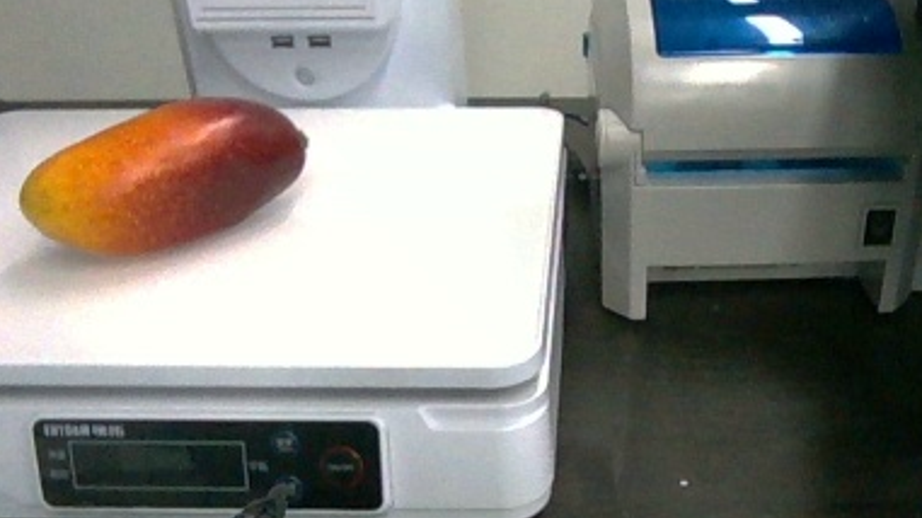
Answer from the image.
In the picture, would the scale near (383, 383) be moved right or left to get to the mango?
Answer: left
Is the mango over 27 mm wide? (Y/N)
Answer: Y
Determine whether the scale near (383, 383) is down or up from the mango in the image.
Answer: down
